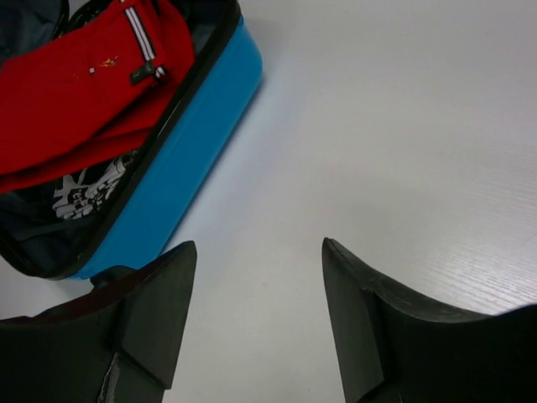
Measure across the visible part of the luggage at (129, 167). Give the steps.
Real span ~ 36.3 cm
Edges: (35, 276), (248, 33)
Apparent span = sqrt((248 - 35)**2 + (276 - 33)**2) = 323 px
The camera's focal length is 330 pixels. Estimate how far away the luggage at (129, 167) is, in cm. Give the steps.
Depth = focal length * real span / apparent span = 330 * 36.3 / 323 = 37.1 cm
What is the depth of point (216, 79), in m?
0.387
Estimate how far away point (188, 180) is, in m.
0.406
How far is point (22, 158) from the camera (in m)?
0.395
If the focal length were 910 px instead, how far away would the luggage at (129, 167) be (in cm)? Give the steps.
Depth = focal length * real span / apparent span = 910 * 36.3 / 323 = 102.3 cm
